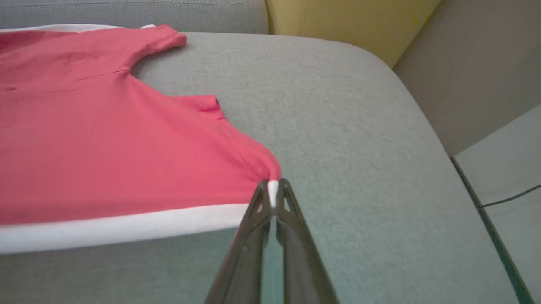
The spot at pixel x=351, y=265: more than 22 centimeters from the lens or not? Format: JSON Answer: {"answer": false}
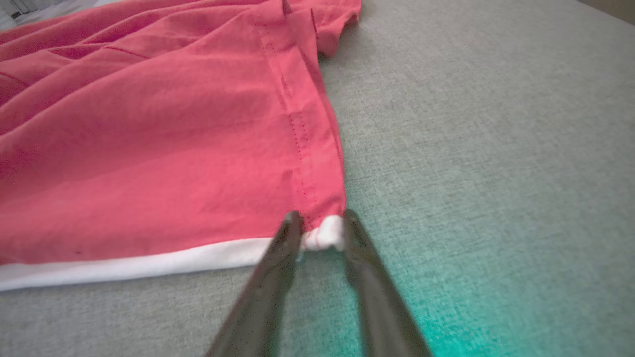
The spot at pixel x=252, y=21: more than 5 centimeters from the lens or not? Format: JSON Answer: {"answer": true}
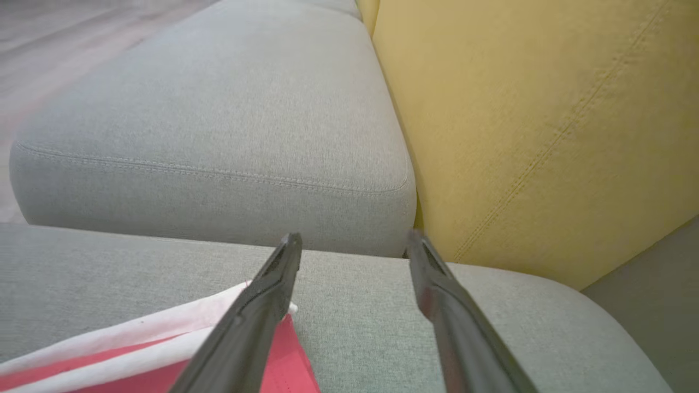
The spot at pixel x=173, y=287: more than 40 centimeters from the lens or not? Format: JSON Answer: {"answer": false}
